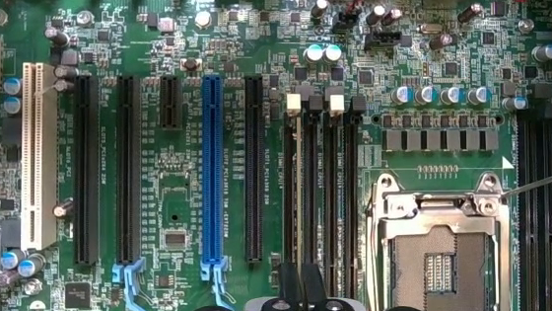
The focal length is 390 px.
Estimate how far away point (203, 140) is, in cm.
18.9
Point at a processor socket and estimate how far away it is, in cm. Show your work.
Location: (444, 254)
Opposite edges: (367, 259), (509, 257)
Size in the image = √((509 − 367)² + (259 − 257)²) = 142 px
Physical size ≈ 7.6 cm
Depth = focal length × physical size / size in the image = 390 × 7.6 / 142 = 20.9 cm
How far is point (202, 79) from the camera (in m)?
0.20
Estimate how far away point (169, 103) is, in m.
0.19
